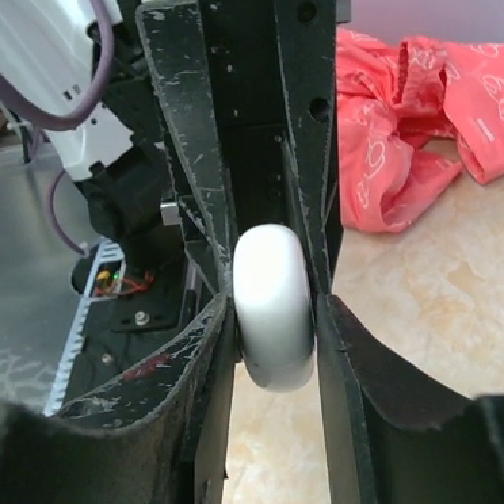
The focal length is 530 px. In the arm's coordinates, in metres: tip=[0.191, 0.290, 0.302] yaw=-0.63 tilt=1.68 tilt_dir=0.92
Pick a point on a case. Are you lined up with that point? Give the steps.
Case: pixel (273, 289)
Where the gripper would land if lowered vertically: (280, 304)
Gap right in the picture ≈ 0.000 m
Gap up in the picture ≈ -0.006 m (as if seen from straight overhead; perspective puts the point's pixel above the landing spot)
Picture right, in the arm's axes = (cos(yaw), sin(yaw)) = (cos(-0.63), sin(-0.63)) = (0.808, -0.589)
Picture up, in the arm's axes = (-sin(yaw), cos(yaw)) = (0.589, 0.808)
Move = gap right × picture right + gap up × picture up = 0.000 × (0.808, -0.589) + (-0.006) × (0.589, 0.808) = (-0.004, -0.005) m
Target = tip + move = (0.191, 0.290) + (-0.004, -0.005) = (0.187, 0.285) m
Distance to move = √((-0.004)² + (-0.005)²) = 0.006 m
Lined up (within 0.02 m)? 0.006 < 0.02, so yes
